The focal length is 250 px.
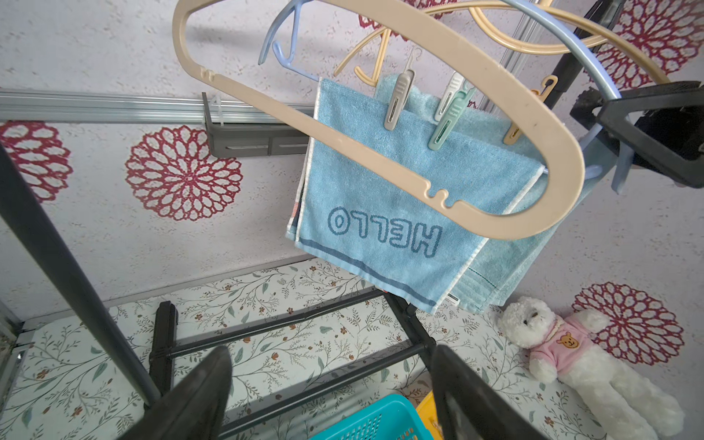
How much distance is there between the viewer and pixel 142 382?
0.368 meters

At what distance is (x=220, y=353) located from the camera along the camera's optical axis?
3.22 inches

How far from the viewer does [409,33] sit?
14.4 centimetres

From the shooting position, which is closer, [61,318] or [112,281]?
[61,318]

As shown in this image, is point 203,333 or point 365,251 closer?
point 365,251

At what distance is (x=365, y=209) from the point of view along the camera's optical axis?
1.207 feet

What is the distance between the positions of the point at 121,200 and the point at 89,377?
12.36 inches

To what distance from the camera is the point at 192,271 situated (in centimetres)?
65.0

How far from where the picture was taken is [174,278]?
626mm

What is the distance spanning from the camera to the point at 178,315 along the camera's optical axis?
22.08 inches

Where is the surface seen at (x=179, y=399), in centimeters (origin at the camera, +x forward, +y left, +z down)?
(6.2, 3.9, 4.3)

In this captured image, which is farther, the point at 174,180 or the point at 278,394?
the point at 174,180

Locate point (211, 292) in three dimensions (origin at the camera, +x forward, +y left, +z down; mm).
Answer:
(615, 308, 174)

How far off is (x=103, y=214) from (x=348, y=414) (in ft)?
2.041

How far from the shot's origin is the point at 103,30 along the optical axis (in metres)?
0.350

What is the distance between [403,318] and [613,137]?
0.533 m

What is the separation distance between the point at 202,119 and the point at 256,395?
19.78 inches

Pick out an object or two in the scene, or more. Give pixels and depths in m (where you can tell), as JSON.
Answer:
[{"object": "grey-beige peg", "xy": [398, 101], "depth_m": 0.285}, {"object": "lettered towel", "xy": [380, 182]}, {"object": "mint peg", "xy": [451, 122], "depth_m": 0.269}, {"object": "white peg", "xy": [451, 91], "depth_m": 0.271}]
